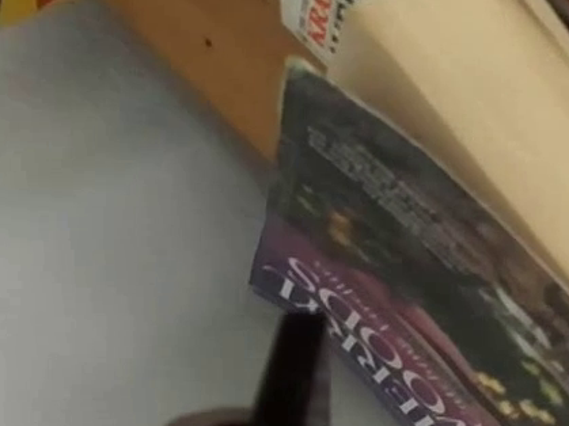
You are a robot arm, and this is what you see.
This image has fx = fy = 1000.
### What is the distance between the camera and the spot at pixel <173, 231>?
40.4 cm

### What is the distance between the camera and the spot at pixel <378, 372>?
30.3 cm

### What is the distance between the camera and the spot at pixel <516, 94>?
17.8 cm

### What is the distance between the camera and the spot at pixel <455, 68>?
17.8 cm

### What is the distance between the camera and the spot at pixel <281, 229>?
26.7 cm

